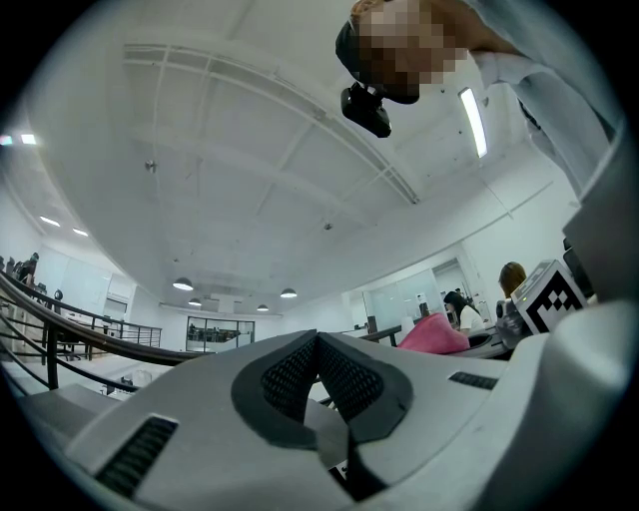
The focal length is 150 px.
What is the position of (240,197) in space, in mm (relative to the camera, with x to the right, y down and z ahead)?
(-1570, -1161, 2666)

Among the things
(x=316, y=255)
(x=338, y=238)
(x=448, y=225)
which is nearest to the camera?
(x=448, y=225)

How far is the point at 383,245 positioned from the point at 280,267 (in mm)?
3556

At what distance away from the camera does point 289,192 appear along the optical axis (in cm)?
275.0

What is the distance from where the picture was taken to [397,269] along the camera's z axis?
3215 mm

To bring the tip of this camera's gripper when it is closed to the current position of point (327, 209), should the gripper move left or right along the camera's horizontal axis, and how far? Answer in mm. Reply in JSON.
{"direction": "right", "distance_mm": 177}

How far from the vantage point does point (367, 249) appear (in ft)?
12.481

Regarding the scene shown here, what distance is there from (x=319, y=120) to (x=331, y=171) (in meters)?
0.962

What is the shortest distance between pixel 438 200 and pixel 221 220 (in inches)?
191.07

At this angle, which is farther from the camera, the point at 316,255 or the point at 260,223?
the point at 316,255

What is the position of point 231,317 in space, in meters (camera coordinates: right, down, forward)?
(-3.685, 2.595, 5.495)

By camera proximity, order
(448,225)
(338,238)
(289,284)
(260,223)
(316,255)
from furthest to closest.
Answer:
(289,284) > (316,255) > (338,238) > (260,223) > (448,225)

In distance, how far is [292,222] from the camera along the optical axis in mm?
3528

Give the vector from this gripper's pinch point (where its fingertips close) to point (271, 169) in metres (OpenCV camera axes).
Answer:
(-0.818, -1.501, 2.138)

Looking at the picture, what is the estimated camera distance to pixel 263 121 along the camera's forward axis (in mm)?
1559

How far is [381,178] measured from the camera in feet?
8.557

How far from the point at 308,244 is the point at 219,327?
17.058ft

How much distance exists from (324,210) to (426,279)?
3.798 meters

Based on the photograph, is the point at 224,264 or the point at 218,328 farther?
the point at 218,328

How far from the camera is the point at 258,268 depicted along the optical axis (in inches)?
198.79

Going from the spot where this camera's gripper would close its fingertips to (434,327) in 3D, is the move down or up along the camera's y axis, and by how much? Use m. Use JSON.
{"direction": "down", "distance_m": 0.046}

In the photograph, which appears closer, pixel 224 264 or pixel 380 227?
pixel 380 227

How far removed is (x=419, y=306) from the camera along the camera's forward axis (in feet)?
8.625

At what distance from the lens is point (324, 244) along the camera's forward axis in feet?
14.852

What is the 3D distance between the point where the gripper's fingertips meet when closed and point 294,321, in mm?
6626

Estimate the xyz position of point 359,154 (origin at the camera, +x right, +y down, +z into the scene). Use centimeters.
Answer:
(59.7, -151.1, 195.1)

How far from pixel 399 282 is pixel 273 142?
5165mm
